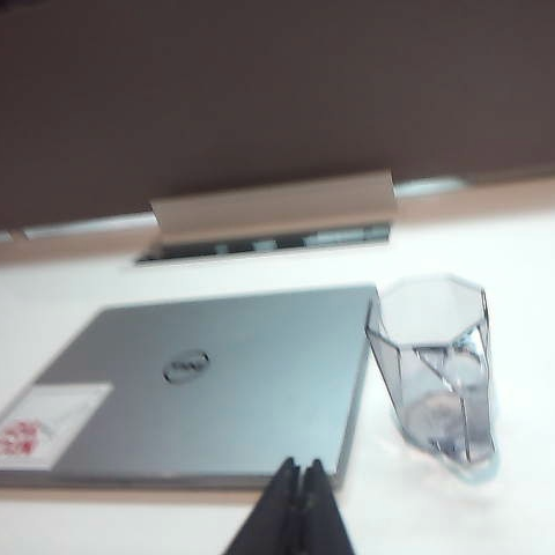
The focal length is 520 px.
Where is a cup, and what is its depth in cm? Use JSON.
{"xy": [428, 324], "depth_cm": 37.9}
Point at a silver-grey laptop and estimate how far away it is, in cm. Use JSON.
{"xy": [193, 393], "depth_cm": 44.1}
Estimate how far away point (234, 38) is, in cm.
65.6
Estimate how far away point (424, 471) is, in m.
0.35
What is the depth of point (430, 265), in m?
0.58
